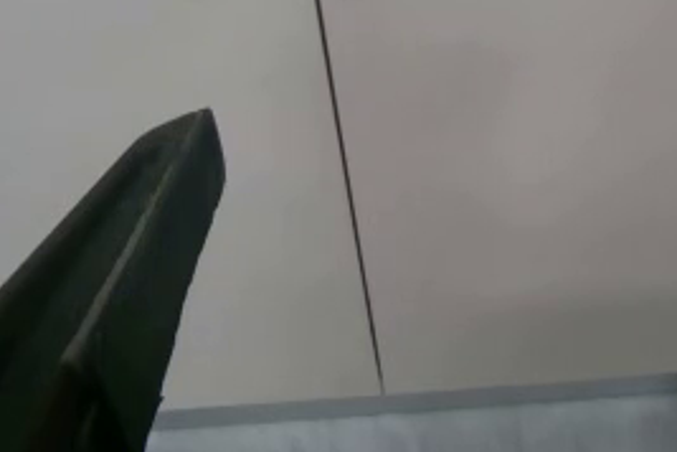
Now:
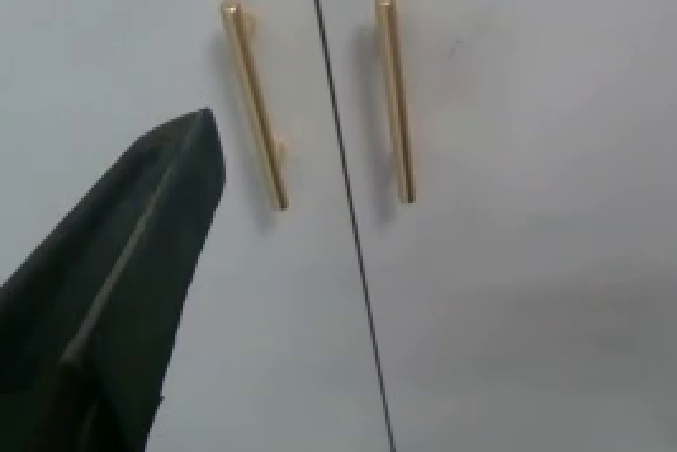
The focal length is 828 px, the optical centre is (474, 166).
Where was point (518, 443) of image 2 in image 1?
[520, 301]
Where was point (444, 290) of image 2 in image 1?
[426, 57]
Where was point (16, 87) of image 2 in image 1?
out of view
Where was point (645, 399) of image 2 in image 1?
[673, 242]
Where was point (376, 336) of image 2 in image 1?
[342, 127]
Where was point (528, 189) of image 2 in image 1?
out of view
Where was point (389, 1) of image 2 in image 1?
out of view
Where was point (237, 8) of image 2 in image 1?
out of view
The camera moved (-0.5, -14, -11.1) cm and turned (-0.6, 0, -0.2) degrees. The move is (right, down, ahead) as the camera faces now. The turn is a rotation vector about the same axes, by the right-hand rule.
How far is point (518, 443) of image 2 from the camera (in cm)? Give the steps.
Match in image 1: (520, 301)
Lens distortion: small
With the camera's turn undone = (520, 301) rotated by (0.6, 0, 0.2) degrees = (519, 292)
Disparity in y = 292 - 443 = -151 px
Pixels from centre = 292 - 166 = 126 px
Depth = (focal length × move down - pixels from centre × move ahead) / disparity = (828 × (-14) - 126 × (-11.1)) / (-151) = (-11592 - (-1398.6)) / (-151) = -10193.4 / (-151) = 67.5 cm
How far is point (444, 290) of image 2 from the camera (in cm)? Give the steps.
Match in image 1: (426, 57)
Lens distortion: small
With the camera's turn undone = (426, 57) rotated by (0.6, 0, 0.2) degrees = (426, 48)
Disparity in y = 48 - 290 = -242 px
Pixels from centre = 48 - 166 = -118 px
Depth = (focal length × move down - pixels from centre × move ahead) / disparity = (828 × (-14) - (-118) × (-11.1)) / (-242) = (-11592 - 1309.8) / (-242) = -12901.8 / (-242) = 53.3 cm
